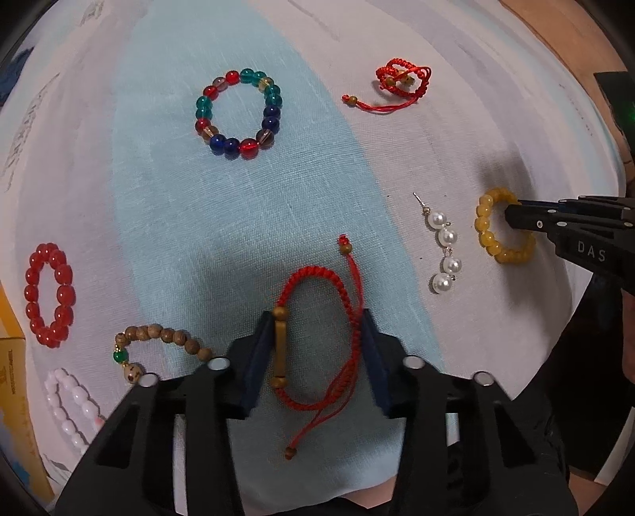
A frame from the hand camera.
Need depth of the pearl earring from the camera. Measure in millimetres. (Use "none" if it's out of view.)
114 millimetres
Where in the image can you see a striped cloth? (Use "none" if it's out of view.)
(178,198)
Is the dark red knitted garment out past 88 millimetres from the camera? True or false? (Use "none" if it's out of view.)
none
